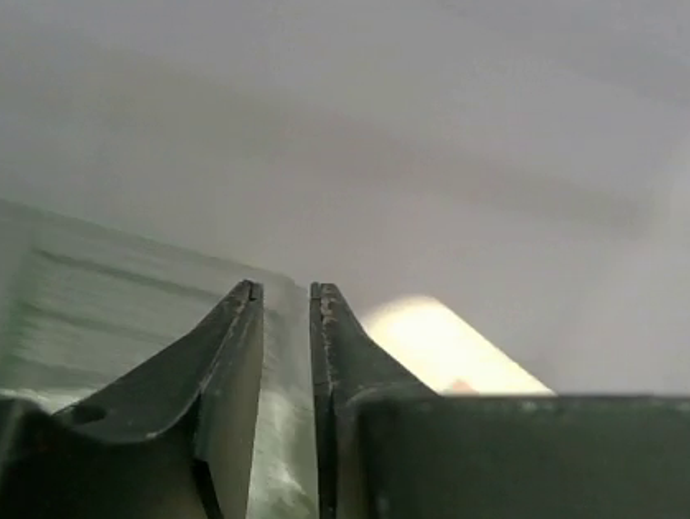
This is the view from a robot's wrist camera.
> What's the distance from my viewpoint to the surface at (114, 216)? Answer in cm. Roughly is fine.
The camera is 59 centimetres from the surface at (114, 216).
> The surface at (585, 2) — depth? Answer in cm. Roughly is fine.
Depth: 58 centimetres.
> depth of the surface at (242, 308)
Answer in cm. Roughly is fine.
Around 12 centimetres.
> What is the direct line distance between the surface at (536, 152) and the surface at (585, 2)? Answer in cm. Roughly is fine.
The distance is about 15 centimetres.
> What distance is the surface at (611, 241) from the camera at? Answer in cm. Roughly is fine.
Estimated at 77 centimetres.
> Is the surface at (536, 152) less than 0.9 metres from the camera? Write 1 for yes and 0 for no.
1
